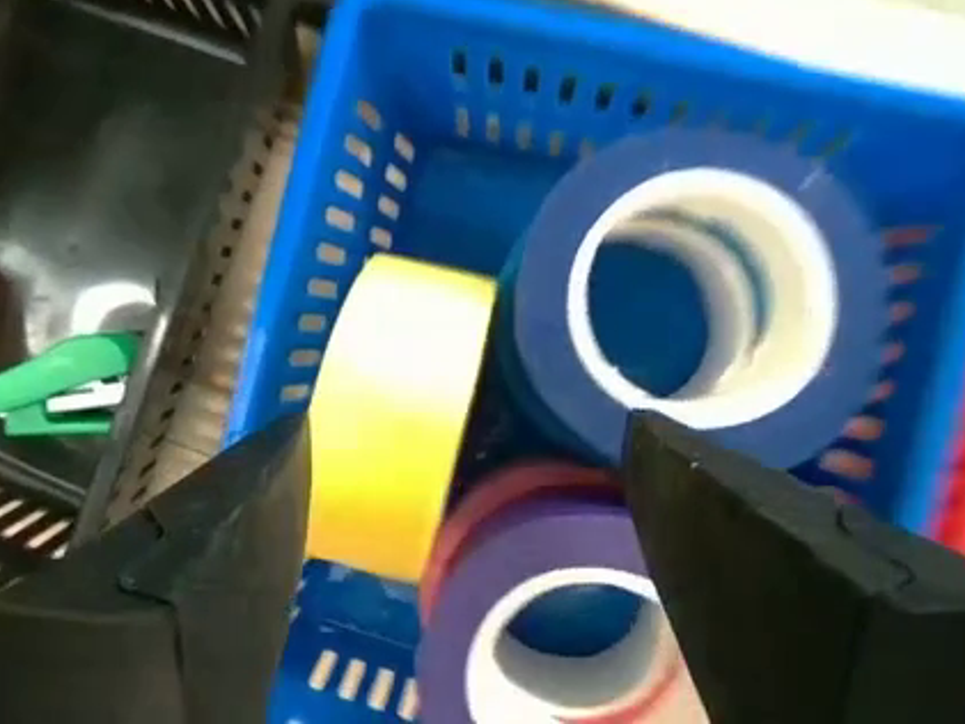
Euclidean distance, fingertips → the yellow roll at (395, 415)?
It measures 16 millimetres.
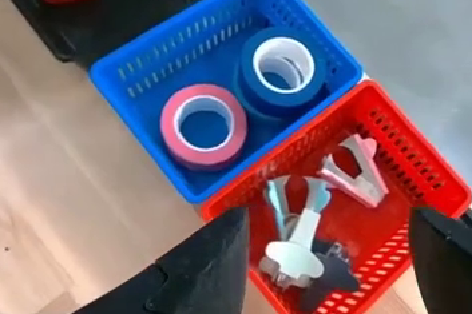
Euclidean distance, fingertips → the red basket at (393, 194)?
It measures 241 millimetres.
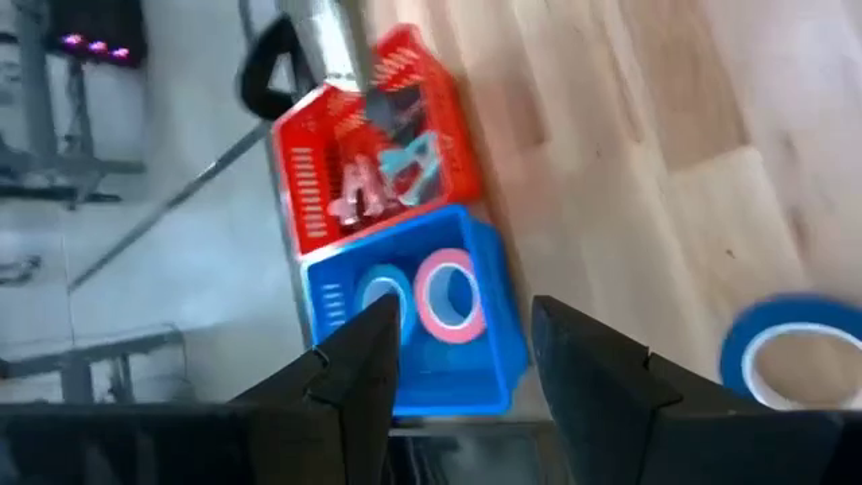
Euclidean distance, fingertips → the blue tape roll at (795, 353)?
It measures 177 millimetres.
